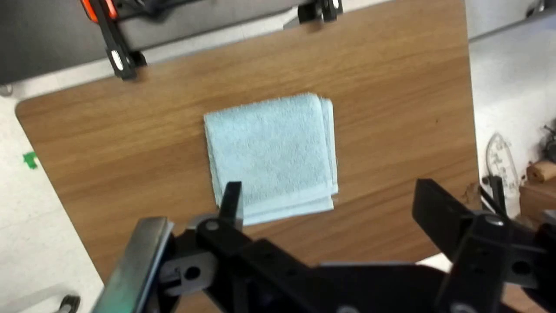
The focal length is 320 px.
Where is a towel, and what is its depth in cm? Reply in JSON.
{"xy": [274, 152], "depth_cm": 46.1}
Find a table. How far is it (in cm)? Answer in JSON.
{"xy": [400, 108], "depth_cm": 48.8}
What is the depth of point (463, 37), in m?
0.475
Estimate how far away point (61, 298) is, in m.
1.220
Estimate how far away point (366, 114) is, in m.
0.480
